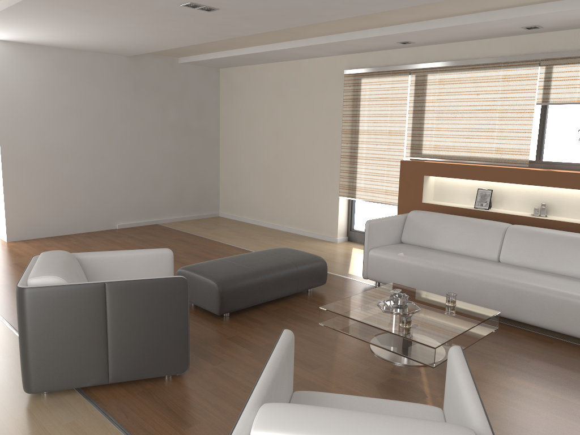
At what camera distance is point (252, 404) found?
5.22ft

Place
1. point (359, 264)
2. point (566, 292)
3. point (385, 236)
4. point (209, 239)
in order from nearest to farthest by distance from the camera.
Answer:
point (566, 292) < point (385, 236) < point (359, 264) < point (209, 239)

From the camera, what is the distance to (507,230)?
4647 millimetres

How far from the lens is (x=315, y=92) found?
698 cm

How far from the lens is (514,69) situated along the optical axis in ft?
16.6

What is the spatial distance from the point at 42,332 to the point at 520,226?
3.98 metres

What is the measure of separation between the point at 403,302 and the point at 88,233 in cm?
513

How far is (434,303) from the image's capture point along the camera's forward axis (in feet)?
12.0

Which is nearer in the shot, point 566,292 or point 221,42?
point 566,292

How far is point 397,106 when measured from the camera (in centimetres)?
605

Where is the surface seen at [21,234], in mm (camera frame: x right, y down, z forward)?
(-3525, 227, 6602)

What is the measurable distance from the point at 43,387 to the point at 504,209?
465cm

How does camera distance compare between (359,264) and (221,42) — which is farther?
(221,42)

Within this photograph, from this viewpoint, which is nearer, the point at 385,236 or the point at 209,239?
the point at 385,236

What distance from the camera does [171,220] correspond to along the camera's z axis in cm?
815

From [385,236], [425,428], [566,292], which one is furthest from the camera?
[385,236]

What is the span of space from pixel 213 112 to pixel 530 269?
574 cm

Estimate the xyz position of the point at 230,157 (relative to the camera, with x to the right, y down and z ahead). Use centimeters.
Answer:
(-101, -102, 847)

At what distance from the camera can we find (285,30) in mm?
5503

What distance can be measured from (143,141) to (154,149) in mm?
233

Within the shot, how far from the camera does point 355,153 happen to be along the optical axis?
6567 mm

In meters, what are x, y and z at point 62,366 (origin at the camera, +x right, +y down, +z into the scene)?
(-1.26, 0.82, 2.78)

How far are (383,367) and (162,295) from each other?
1498mm
